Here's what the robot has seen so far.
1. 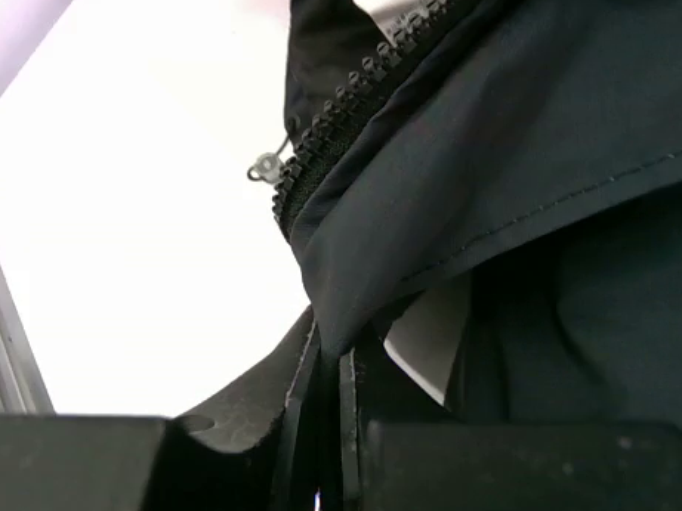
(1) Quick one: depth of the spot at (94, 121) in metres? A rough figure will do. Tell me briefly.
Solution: Maybe 0.50 metres.
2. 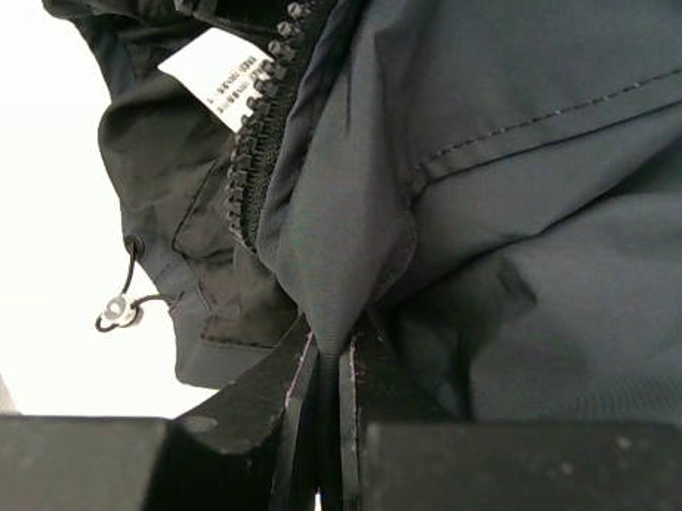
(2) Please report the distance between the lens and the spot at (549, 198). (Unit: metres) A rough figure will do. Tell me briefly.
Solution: It's about 0.13 metres away.
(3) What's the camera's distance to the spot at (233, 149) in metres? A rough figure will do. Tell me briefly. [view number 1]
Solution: About 0.37 metres.
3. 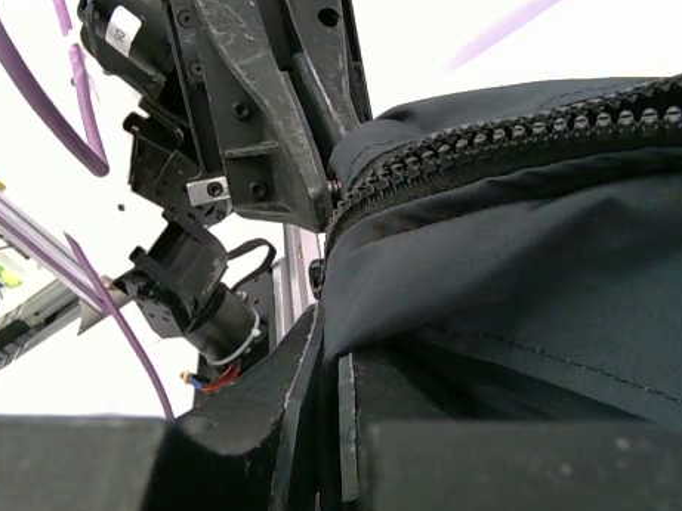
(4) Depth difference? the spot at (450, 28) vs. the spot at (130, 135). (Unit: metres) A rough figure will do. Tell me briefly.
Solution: It's 0.37 metres farther away.
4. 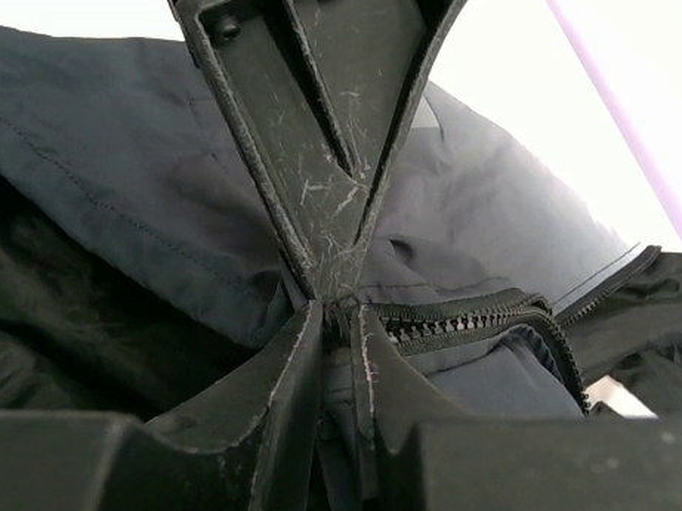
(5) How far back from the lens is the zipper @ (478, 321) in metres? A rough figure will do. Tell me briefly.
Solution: 0.18 metres, roughly.
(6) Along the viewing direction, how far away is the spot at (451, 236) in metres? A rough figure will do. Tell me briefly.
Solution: 0.32 metres from the camera.
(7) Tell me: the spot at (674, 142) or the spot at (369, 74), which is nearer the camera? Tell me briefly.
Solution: Closer: the spot at (369, 74)
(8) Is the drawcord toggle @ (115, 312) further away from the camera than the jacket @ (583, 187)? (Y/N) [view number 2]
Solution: Y.
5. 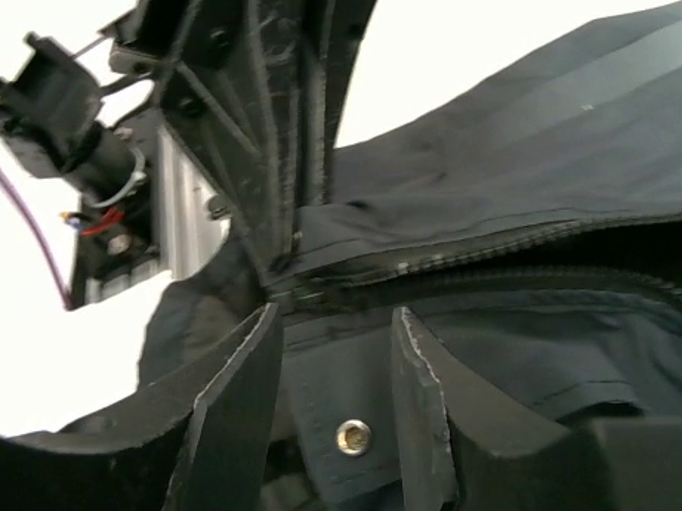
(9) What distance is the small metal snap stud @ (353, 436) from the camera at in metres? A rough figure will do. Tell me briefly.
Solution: It's 0.18 metres away.
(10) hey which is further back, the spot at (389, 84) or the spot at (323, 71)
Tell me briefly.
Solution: The spot at (389, 84), I'd say.
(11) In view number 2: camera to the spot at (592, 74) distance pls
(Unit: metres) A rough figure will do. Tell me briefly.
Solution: That's 0.13 metres.
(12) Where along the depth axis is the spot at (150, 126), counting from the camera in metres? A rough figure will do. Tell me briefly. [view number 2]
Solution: It's 0.27 metres away.
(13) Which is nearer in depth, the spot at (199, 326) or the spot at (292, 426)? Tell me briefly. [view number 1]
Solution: Looks like the spot at (292, 426).
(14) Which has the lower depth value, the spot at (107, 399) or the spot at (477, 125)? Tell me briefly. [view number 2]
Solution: Closer: the spot at (477, 125)
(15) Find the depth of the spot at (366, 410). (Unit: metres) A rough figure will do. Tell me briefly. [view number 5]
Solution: It's roughly 0.18 metres from the lens.
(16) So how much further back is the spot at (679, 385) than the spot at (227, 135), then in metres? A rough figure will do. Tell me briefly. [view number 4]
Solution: The spot at (679, 385) sits 0.06 metres further back.
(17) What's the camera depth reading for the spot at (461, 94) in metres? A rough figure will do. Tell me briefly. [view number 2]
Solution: Roughly 0.14 metres from the viewpoint.
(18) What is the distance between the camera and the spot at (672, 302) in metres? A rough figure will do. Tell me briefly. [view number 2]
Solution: That's 0.13 metres.
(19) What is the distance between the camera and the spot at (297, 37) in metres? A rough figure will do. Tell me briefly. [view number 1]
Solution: Roughly 0.30 metres from the viewpoint.
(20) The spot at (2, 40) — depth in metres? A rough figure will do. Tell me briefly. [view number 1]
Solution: Depth: 0.67 metres.
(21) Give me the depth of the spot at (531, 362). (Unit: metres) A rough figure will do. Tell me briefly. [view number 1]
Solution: The camera is 0.19 metres from the spot at (531, 362).
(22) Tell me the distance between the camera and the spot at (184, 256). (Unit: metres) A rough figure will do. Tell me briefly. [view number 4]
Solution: 0.22 metres, roughly.
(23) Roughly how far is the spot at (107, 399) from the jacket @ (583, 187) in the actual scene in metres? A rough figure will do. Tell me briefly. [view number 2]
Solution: Estimated: 0.23 metres.
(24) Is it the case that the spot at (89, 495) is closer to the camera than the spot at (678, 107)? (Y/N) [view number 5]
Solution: Y.
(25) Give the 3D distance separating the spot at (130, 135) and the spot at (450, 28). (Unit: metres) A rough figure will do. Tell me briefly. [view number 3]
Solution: Around 0.51 metres, point to point.
